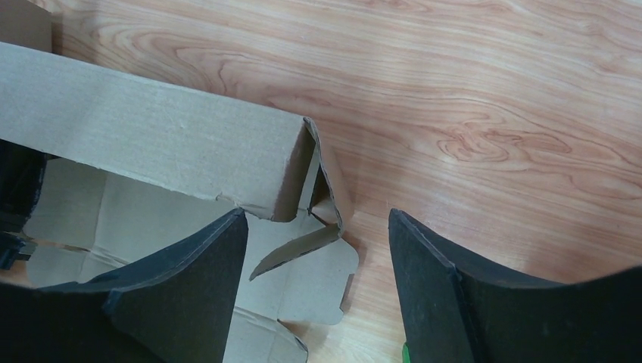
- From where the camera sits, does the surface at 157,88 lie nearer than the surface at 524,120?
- yes
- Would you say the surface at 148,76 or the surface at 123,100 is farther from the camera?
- the surface at 148,76
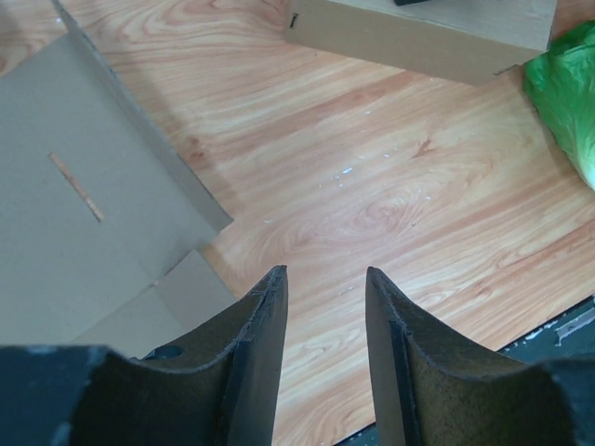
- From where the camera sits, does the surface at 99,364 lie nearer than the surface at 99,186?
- yes
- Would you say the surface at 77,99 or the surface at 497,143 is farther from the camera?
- the surface at 497,143
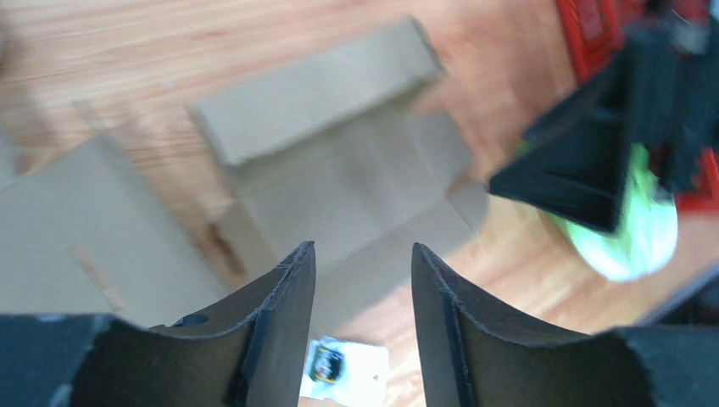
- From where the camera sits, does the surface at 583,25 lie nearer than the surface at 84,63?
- no
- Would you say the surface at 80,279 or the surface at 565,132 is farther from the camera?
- the surface at 80,279
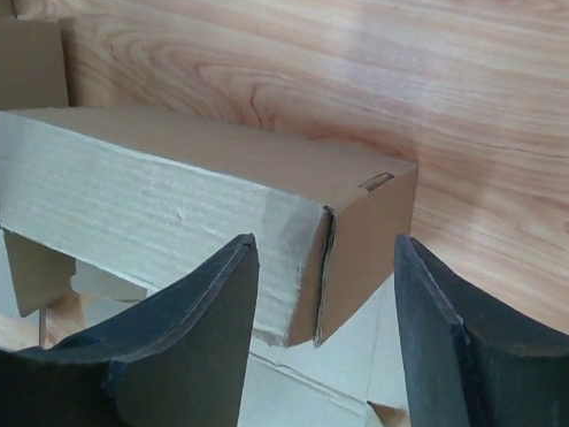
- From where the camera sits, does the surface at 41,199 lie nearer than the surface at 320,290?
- no
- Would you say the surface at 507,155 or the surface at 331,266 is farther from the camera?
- the surface at 507,155
